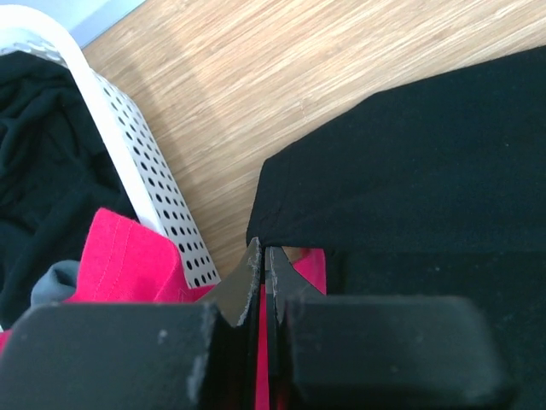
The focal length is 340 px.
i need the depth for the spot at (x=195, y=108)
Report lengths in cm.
Around 26.1 centimeters
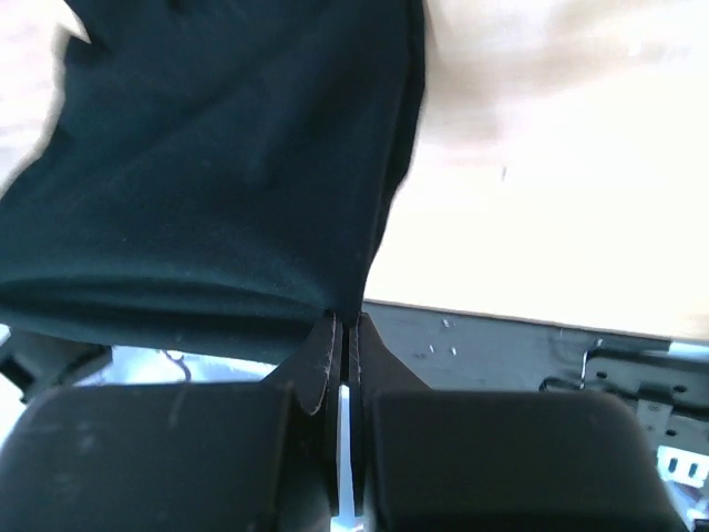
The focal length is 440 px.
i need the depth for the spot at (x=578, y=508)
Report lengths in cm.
Around 2.9 centimeters
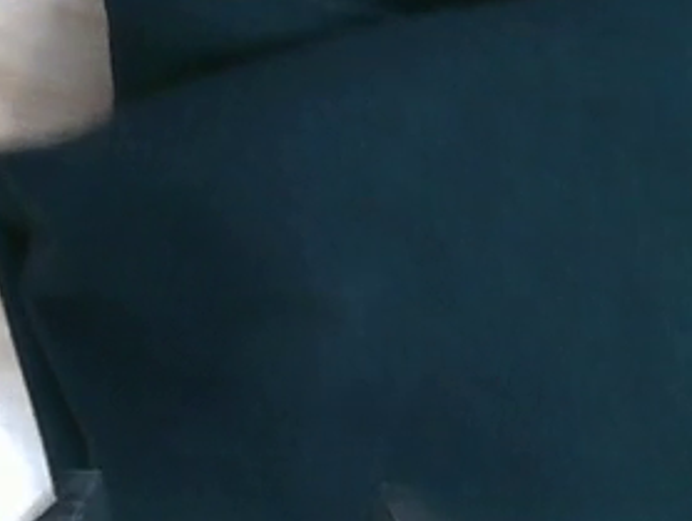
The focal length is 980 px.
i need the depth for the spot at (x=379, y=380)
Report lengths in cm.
Around 19.1 centimeters
